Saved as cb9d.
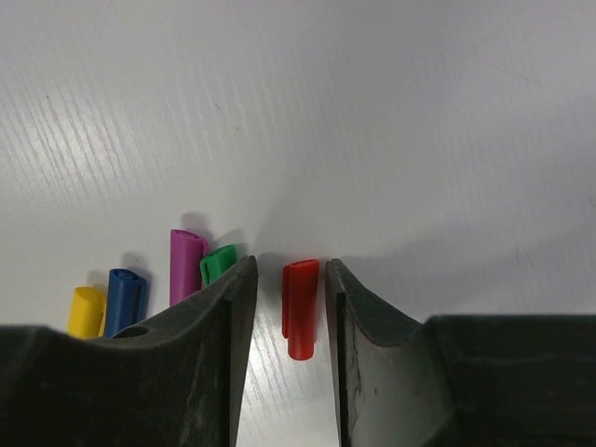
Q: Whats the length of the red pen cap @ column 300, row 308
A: 4.2 centimeters
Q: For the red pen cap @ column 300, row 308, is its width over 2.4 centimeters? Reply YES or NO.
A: NO
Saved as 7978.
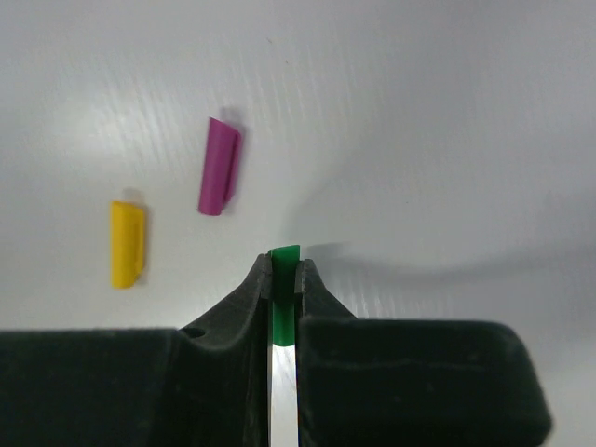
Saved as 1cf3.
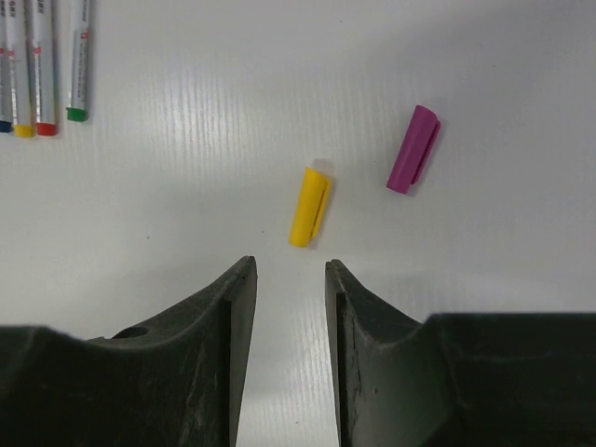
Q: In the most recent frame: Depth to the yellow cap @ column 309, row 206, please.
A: 19.3 centimeters
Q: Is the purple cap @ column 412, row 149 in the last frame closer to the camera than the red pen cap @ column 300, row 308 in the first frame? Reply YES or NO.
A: NO
